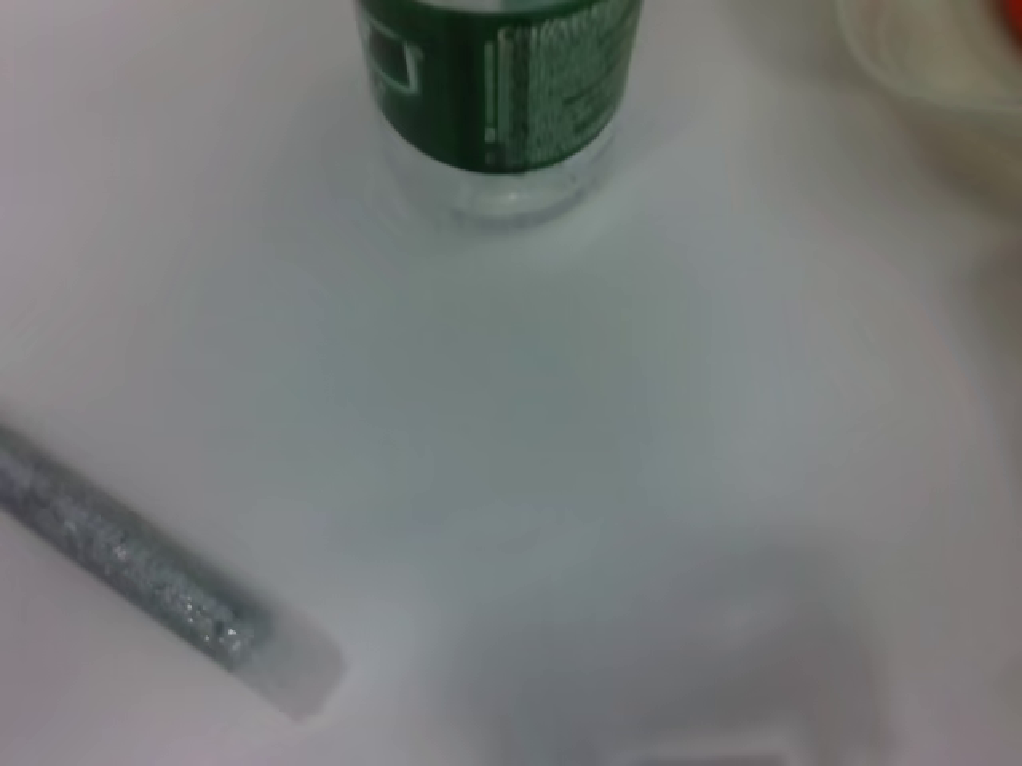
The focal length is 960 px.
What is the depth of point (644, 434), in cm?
22.6
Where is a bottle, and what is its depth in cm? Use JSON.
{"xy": [499, 94], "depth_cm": 18.6}
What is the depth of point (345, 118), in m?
0.250
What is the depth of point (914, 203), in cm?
24.6
